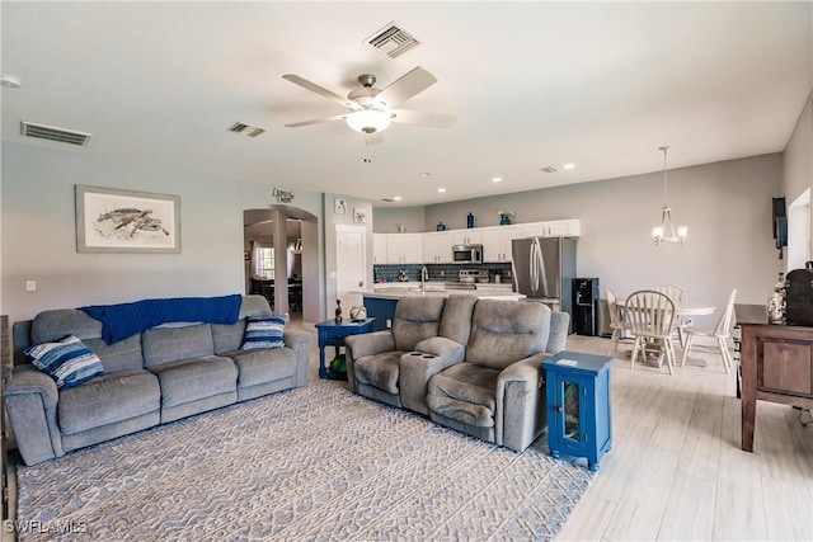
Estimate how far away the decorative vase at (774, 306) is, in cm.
284.4
